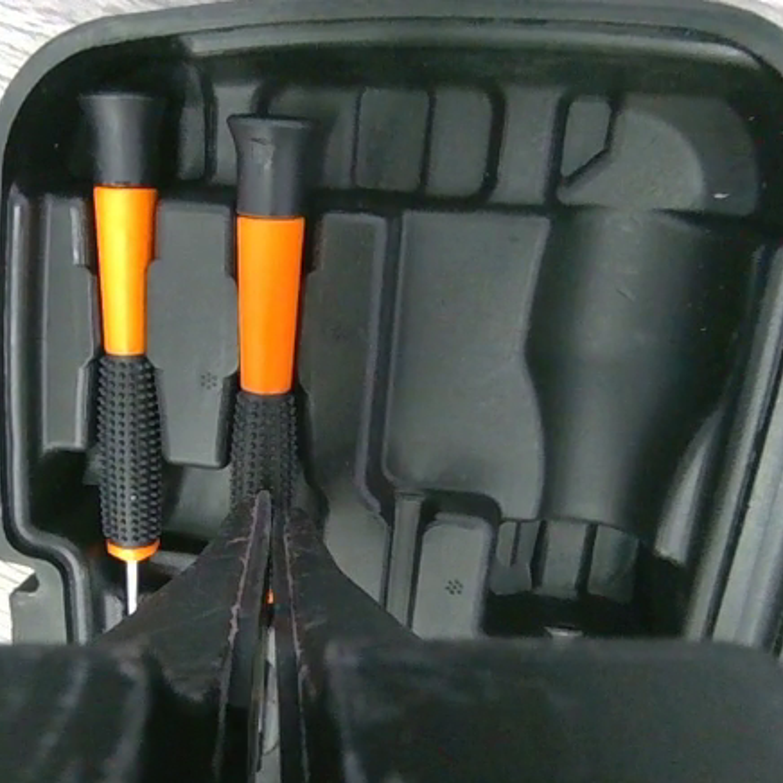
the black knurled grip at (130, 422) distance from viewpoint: 156 mm
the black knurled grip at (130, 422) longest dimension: 42 mm
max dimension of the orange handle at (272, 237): 31 mm
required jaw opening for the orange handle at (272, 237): 11 mm
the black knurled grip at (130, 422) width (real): 12 mm
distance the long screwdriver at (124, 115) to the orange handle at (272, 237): 35 mm
